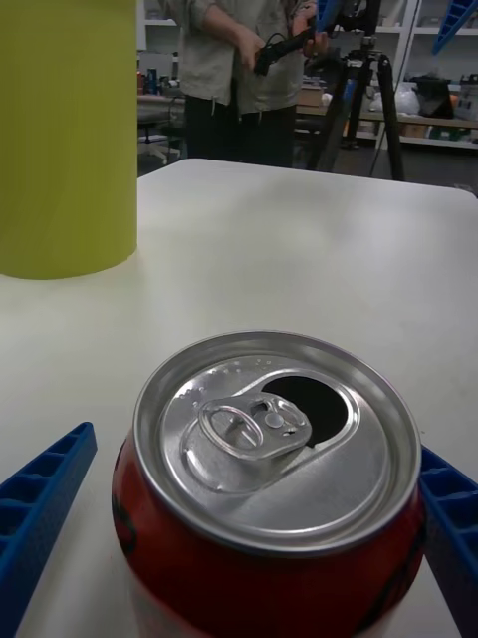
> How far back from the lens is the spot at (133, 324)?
Approximately 0.32 m
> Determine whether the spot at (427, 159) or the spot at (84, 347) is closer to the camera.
The spot at (84, 347)
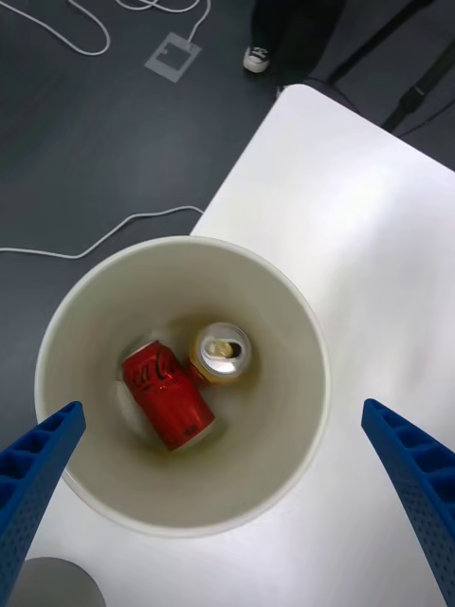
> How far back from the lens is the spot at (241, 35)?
Approximately 1.73 m
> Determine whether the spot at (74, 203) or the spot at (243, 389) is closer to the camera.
The spot at (243, 389)
